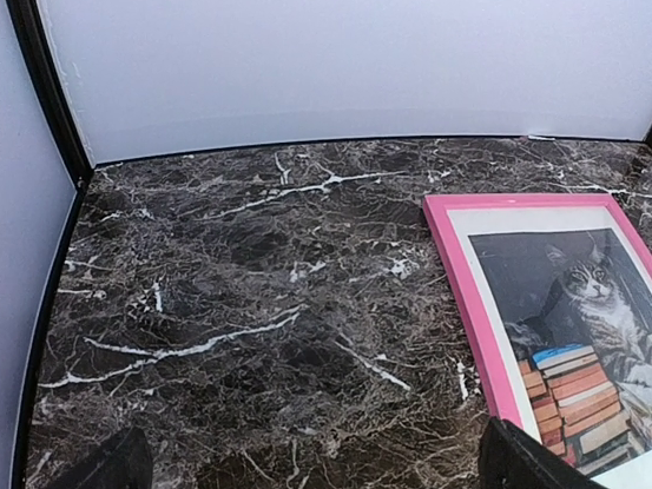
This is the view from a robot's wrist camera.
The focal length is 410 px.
### Compared with the spot at (417, 87), is the spot at (4, 100) closer to the camera?
yes

### Give me the direct distance from the spot at (340, 411) to the spot at (633, 197). Use centimetres.
Looks like 61.9 centimetres.

### From where the camera stands, is the spot at (506, 411) or the spot at (633, 197) closer?
The spot at (506, 411) is in front.

### The spot at (340, 411) closer than 70 centimetres to the lens?
yes

### How far from the camera would you say the spot at (93, 438) is in centimetres?
29.5 centimetres from the camera.

